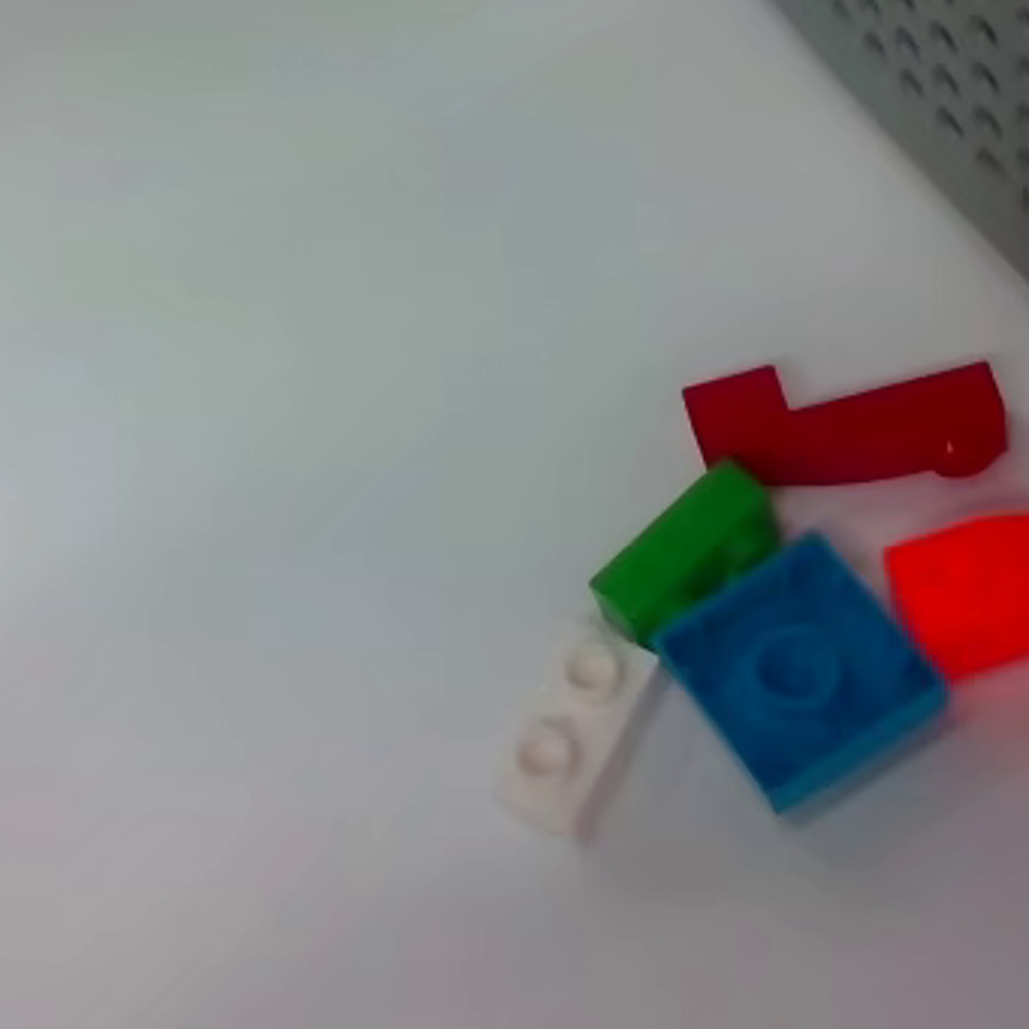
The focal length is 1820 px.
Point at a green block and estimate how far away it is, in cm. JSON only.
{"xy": [716, 532], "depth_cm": 29.5}
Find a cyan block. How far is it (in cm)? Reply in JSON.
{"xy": [798, 665], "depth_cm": 28.0}
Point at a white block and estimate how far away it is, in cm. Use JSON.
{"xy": [583, 728], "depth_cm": 29.5}
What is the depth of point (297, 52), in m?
0.41
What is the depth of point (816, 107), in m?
0.35
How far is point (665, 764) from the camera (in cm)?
29.0
